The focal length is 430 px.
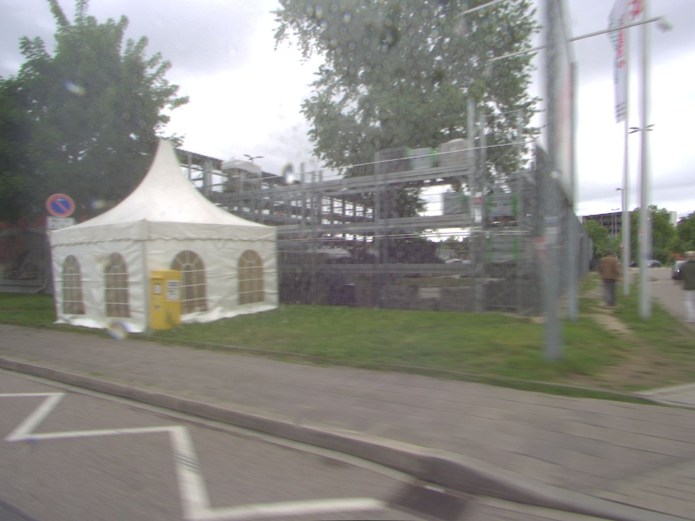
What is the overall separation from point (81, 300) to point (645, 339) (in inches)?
537

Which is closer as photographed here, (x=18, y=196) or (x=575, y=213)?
(x=575, y=213)

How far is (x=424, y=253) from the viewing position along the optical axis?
11.4 metres

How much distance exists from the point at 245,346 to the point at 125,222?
425cm

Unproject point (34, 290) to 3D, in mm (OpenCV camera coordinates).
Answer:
(-16287, 1502, 22751)

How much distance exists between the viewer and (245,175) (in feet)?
55.6

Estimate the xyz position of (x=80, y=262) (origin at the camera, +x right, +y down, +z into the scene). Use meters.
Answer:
(-6.48, 0.04, 10.58)

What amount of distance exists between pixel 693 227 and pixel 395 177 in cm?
5708

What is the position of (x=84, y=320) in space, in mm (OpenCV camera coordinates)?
(-6446, 1414, 10657)

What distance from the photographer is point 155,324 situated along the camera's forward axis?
9.13 meters

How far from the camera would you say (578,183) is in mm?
8965

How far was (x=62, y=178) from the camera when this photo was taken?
42.6 feet

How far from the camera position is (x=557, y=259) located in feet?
17.9

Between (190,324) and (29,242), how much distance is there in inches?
731

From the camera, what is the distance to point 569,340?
22.5ft

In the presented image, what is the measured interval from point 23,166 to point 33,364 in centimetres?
1004

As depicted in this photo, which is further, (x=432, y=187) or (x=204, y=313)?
(x=432, y=187)

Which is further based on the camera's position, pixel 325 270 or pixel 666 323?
pixel 325 270

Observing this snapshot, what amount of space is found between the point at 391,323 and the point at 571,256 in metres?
4.11

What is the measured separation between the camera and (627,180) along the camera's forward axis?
16093mm

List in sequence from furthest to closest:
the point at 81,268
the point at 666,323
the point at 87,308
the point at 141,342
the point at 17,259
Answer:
the point at 17,259
the point at 81,268
the point at 87,308
the point at 666,323
the point at 141,342

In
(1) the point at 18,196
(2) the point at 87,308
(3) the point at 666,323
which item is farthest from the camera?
(1) the point at 18,196

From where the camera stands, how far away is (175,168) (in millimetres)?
11732
